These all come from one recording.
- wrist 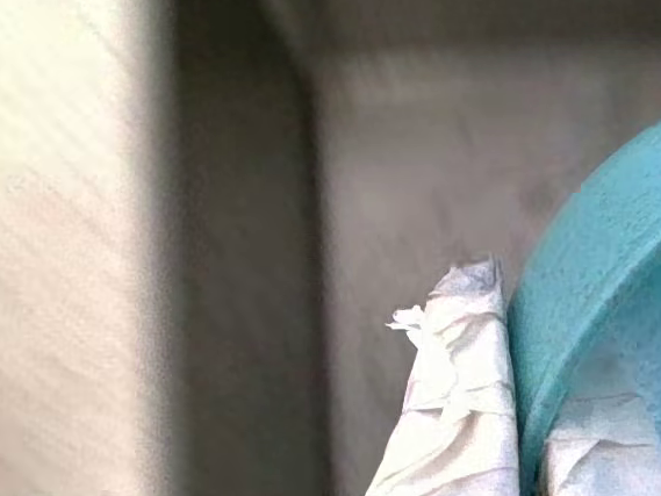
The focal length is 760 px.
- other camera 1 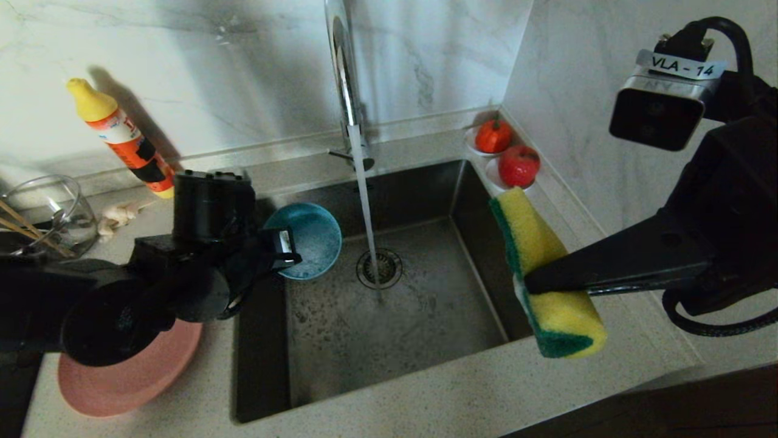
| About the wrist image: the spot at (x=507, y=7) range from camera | 37.0 centimeters. |
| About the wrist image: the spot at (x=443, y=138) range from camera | 42.9 centimeters. |
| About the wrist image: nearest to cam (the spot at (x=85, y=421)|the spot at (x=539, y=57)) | The spot at (x=85, y=421). |
